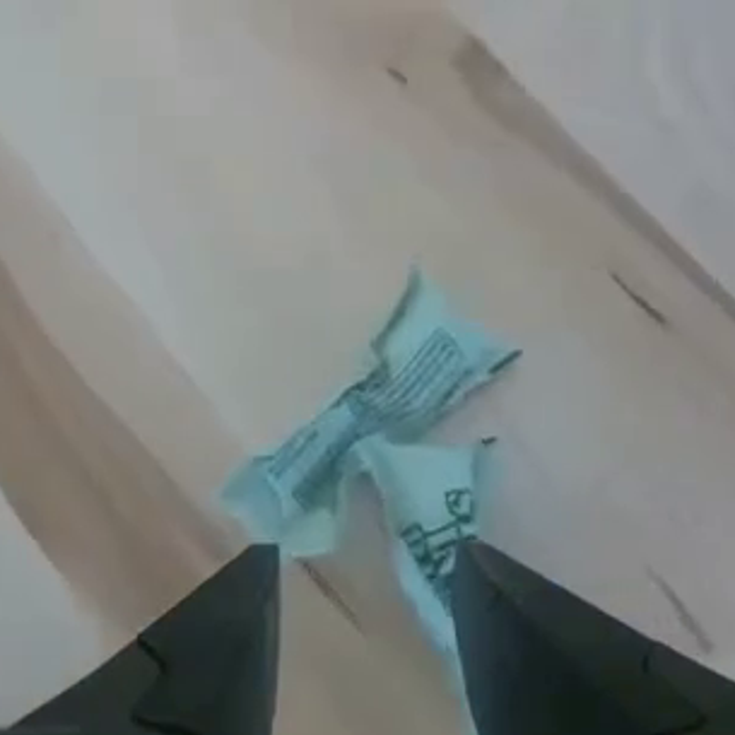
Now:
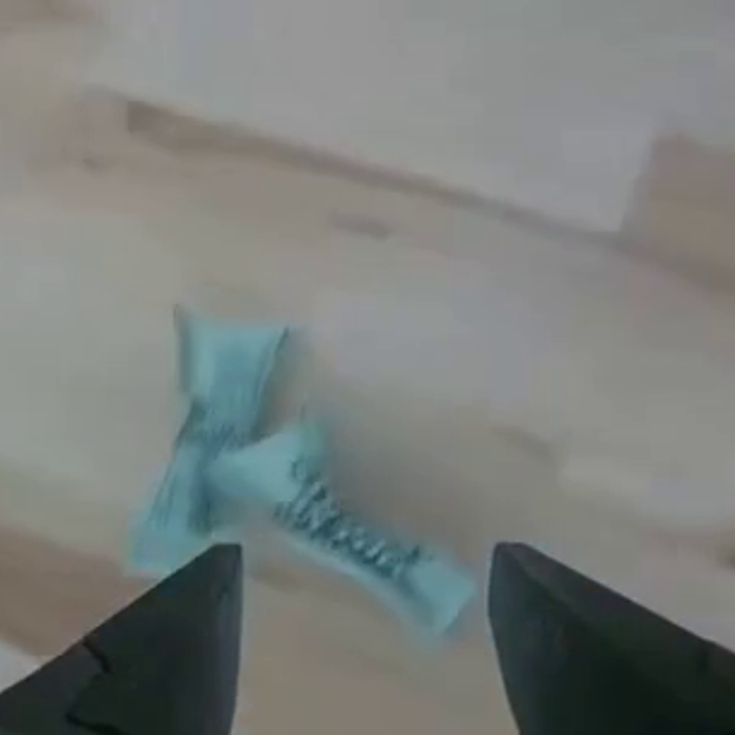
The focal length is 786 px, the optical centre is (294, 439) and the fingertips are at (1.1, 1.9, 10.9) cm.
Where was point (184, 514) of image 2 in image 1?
[300, 475]
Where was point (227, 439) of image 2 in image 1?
[392, 425]
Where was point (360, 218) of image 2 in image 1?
[638, 289]
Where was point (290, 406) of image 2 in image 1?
[472, 430]
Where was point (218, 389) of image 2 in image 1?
[412, 369]
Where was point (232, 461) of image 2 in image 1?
[386, 451]
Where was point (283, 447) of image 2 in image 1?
[444, 466]
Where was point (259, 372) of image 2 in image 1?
[462, 378]
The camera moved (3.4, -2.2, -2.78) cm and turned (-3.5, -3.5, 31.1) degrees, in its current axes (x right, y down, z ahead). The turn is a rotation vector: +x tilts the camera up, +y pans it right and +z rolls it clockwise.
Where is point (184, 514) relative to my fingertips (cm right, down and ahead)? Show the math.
Match in image 1: (300, 475)
Lens distortion: small
With the camera's turn undone = (300, 475) rotated by (3.5, 3.5, -31.1) degrees = (351, 408)
Disparity in x = 351 - 184 = 167 px
Pixels from centre = 351 - 294 = 57 px
Depth = (focal length * move right - pixels from centre * move ahead) / disparity = (786 * 3.4 - 57 * (-2.78)) / 167 = (2672.4 - (-158.46)) / 167 = 2830.86 / 167 = 17.0 cm
Right of the camera = (x - centre x) * depth / focal length = (184 - 294) * 17.0 / 786 = -2.4 cm
Down from the camera = (y - centre y) * depth / focal length = (514 - 439) * 17.0 / 786 = 1.6 cm
From the fingertips = (right, down, depth) - fingertips = (-2.4, 1.6, 17.0) - (1.1, 1.9, 10.9) = (-3.5, -0.3, 6.1) cm
If I closed now, would that point be between the fingertips? no
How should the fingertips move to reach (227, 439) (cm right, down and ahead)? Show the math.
Match in image 1: (392, 425)
Lens distortion: small
With the camera's turn undone = (392, 425) rotated by (3.5, 3.5, -31.1) degrees = (405, 317)
Disparity in x = 405 - 227 = 178 px
Pixels from centre = 405 - 294 = 111 px
Depth = (focal length * move right - pixels from centre * move ahead) / disparity = (786 * 3.4 - 111 * (-2.78)) / 178 = (2672.4 - (-308.58)) / 178 = 2980.98 / 178 = 16.7 cm
Right of the camera = (x - centre x) * depth / focal length = (227 - 294) * 16.7 / 786 = -1.4 cm
Down from the camera = (y - centre y) * depth / focal length = (439 - 439) * 16.7 / 786 = 0.0 cm
From the fingertips = (right, down, depth) - fingertips = (-1.4, 0.0, 16.7) - (1.1, 1.9, 10.9) = (-2.5, -1.9, 5.8) cm
If I closed now, would that point be between the fingertips? no
